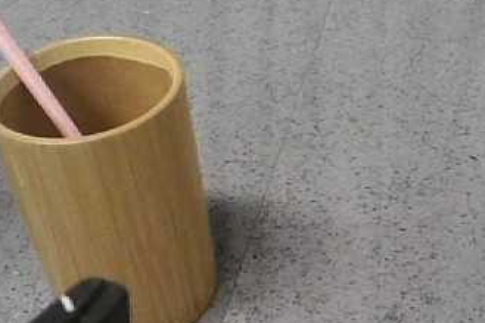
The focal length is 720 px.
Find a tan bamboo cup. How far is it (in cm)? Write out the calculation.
Position in the image: (111, 201)
Edge pixels: (27, 225), (196, 157)
Size in the image = √((196 − 27)² + (225 − 157)²) = 182 px
Real size ≈ 7.7 cm
Depth = focal length × real size ÷ size in the image = 720 × 7.7 ÷ 182 = 30.5 cm
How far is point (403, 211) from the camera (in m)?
0.423
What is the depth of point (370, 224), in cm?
41.5
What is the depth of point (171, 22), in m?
0.612
